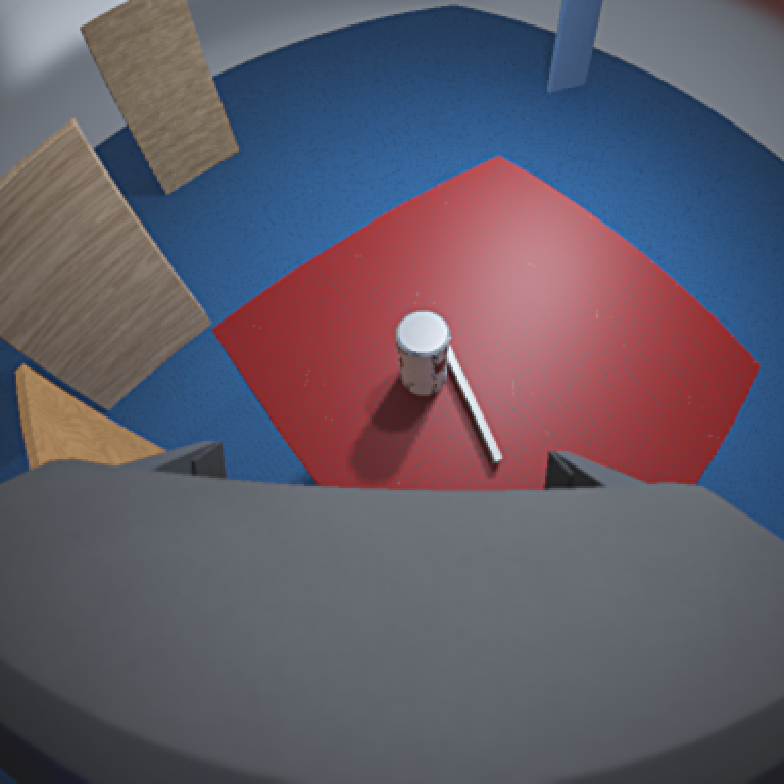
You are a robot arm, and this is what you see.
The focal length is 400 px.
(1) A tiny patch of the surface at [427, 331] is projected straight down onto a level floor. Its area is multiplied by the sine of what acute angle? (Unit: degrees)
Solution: 90
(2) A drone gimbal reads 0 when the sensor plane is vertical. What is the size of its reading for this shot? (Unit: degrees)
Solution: 66
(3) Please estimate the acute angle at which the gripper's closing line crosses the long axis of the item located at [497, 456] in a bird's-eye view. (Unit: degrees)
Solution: 68
